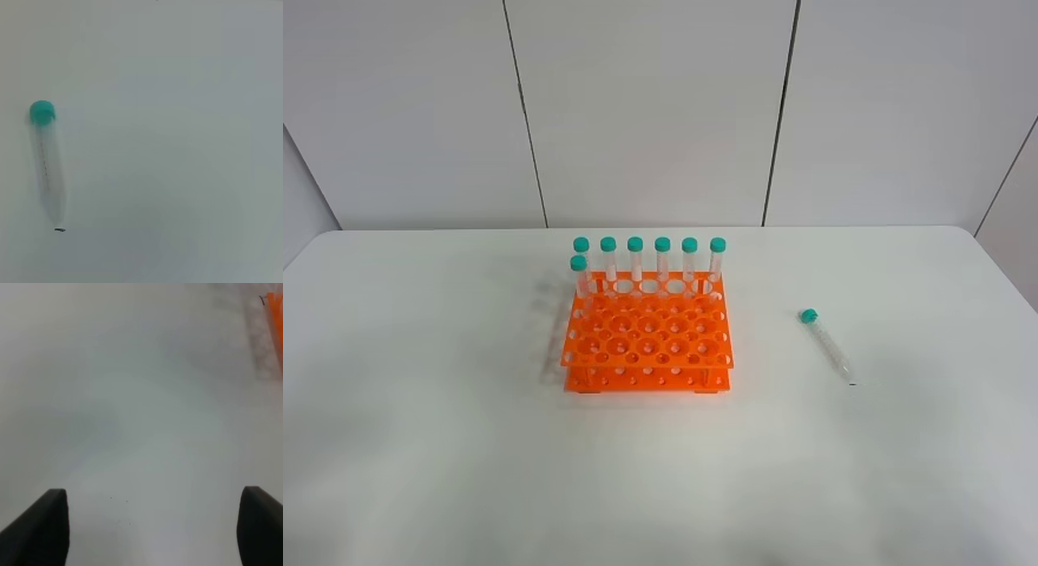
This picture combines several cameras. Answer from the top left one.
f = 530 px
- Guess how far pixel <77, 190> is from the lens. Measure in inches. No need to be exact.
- 18 inches
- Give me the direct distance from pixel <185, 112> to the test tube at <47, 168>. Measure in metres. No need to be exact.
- 0.15 metres
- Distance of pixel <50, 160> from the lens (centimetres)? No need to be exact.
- 48 centimetres
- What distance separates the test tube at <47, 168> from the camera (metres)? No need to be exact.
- 0.47 metres
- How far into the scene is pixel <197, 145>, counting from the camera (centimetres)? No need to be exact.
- 50 centimetres
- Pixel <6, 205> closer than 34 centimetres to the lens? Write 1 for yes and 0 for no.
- 0
